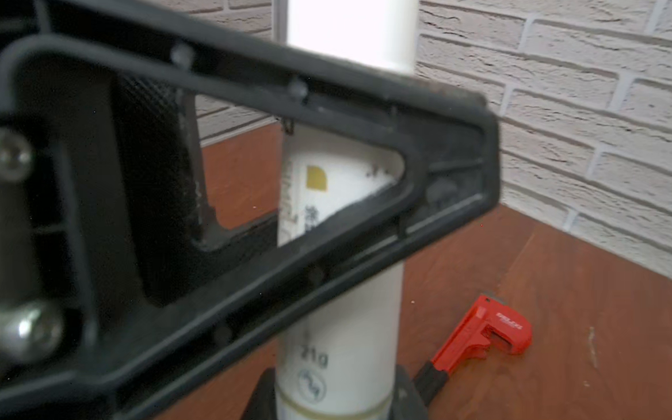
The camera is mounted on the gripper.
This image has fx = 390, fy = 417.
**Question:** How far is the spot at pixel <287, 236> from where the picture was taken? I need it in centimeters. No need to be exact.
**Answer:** 7 centimeters

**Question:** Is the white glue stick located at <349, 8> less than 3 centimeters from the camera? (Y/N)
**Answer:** N

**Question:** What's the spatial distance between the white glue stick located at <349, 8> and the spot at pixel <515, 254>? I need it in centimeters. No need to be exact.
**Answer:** 52 centimeters

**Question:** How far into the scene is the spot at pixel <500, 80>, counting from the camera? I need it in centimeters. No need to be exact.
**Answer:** 58 centimeters

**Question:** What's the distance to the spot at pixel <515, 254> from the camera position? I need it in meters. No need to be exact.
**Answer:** 0.52 meters

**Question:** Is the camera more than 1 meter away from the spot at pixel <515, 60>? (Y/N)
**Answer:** N

